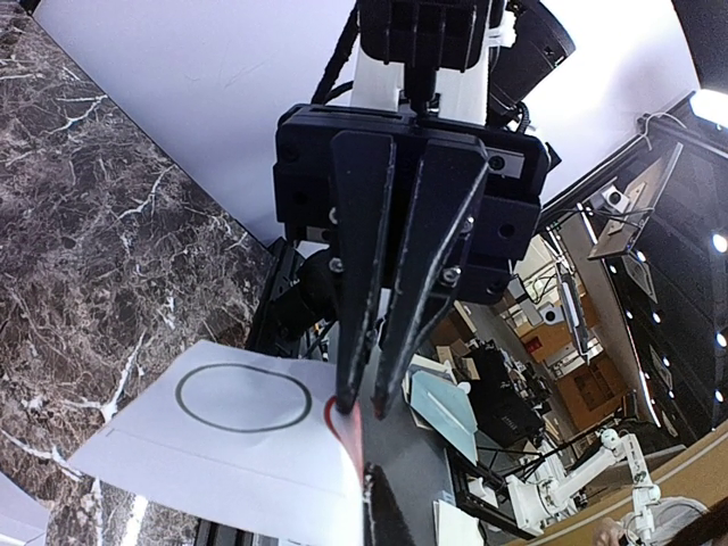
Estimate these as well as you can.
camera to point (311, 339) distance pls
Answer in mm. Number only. 580
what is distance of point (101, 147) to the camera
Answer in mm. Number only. 439
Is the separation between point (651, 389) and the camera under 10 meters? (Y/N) Y
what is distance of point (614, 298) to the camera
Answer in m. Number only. 5.370
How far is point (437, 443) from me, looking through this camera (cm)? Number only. 73.2
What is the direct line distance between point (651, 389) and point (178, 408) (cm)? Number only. 648.1
